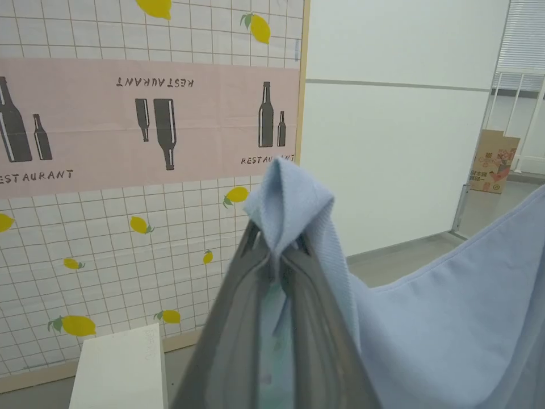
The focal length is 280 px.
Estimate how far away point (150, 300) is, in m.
0.851
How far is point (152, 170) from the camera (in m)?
0.719
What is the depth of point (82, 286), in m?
0.756
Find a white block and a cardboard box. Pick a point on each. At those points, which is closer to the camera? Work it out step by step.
White block: pixel (120, 370), depth: about 73.9 cm
Cardboard box: pixel (492, 162), depth: about 230.9 cm
Compare the depths: 73.9 < 230.9
Closer to the camera: white block
